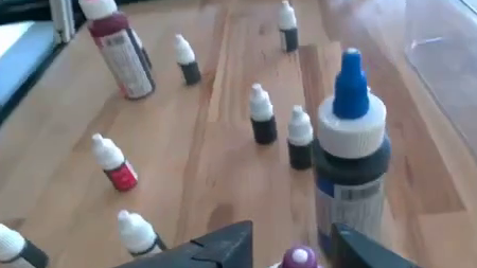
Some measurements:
Does moving the larger red bottle seen at <111, 32> to where the blue bottle seen at <352, 144> is mean moving it farther from the camera or closer to the camera?
(a) farther
(b) closer
(b) closer
How should the gripper move sideways to get away from the blue bottle seen at <352, 144>: to the left or to the right?
(a) left
(b) right
(a) left
Which horizontal direction in the frame leads the larger red bottle seen at <111, 32> to the blue bottle seen at <352, 144>?
(a) left
(b) right
(b) right
Up or down in the image: which way must the larger red bottle seen at <111, 32> move to reach the blue bottle seen at <352, 144>?
(a) up
(b) down
(b) down
